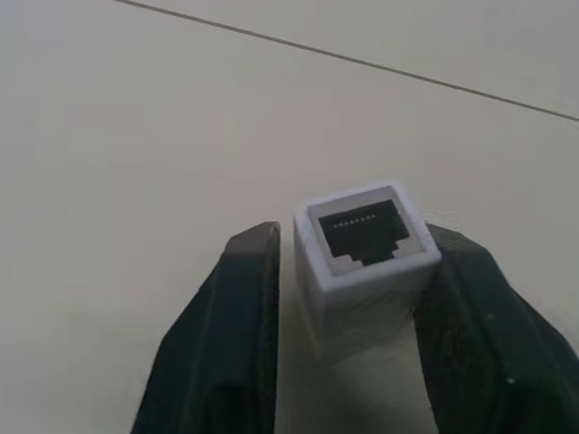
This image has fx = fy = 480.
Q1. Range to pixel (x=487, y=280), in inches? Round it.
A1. 3 in

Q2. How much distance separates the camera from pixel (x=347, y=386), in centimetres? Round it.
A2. 10 cm

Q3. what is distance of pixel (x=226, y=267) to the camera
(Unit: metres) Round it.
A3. 0.08 m

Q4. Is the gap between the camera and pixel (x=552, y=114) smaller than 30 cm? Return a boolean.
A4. true

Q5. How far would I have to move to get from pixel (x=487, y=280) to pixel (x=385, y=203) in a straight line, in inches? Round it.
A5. 1 in

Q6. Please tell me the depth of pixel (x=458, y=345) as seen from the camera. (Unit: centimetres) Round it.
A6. 7 cm

